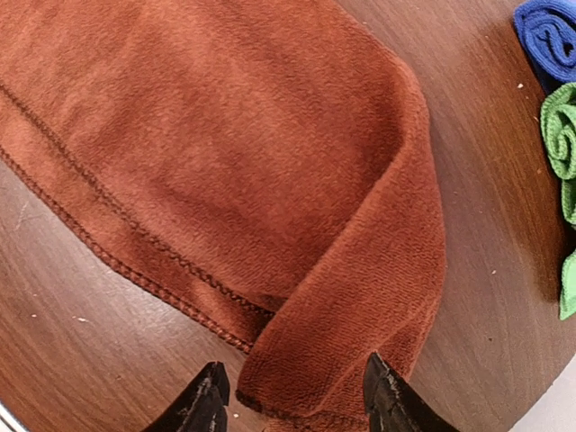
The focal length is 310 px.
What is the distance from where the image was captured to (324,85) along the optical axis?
120 mm

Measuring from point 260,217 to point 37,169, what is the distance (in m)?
0.11

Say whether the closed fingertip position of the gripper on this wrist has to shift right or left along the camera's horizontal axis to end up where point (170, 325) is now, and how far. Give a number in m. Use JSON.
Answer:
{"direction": "left", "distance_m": 0.055}

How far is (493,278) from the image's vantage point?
146mm

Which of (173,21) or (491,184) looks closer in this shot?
(173,21)

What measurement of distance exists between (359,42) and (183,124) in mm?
85

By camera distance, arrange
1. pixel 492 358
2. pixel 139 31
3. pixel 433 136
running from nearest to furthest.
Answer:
pixel 139 31
pixel 433 136
pixel 492 358

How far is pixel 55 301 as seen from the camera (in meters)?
0.11

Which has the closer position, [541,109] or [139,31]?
[139,31]

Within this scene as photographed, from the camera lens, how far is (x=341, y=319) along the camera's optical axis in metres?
0.10

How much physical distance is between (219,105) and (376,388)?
4.67 inches

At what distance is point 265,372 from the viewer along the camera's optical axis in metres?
0.10

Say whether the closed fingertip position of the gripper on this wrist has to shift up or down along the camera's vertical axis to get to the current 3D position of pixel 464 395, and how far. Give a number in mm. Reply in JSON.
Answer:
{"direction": "down", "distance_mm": 65}

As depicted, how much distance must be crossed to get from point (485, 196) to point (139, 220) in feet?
0.54

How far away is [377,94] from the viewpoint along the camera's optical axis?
12.1 centimetres

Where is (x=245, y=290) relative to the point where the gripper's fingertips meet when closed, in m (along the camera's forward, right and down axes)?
(0.028, -0.021, -0.024)

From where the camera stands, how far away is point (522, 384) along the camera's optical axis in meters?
0.17

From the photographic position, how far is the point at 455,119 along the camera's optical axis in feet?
0.43

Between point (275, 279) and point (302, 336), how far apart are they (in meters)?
0.03

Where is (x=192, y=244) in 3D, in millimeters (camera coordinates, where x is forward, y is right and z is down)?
(116, -40, 12)

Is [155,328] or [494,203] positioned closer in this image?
[155,328]

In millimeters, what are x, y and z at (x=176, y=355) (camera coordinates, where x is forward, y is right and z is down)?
(122, -53, 65)

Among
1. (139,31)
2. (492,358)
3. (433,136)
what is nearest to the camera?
(139,31)

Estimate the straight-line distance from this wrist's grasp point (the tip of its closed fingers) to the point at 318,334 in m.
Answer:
0.02

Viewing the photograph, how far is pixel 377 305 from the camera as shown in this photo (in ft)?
0.34

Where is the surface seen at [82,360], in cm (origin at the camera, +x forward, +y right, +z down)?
(11.5, -10.5, 7.3)

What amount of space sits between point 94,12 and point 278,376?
0.17 meters
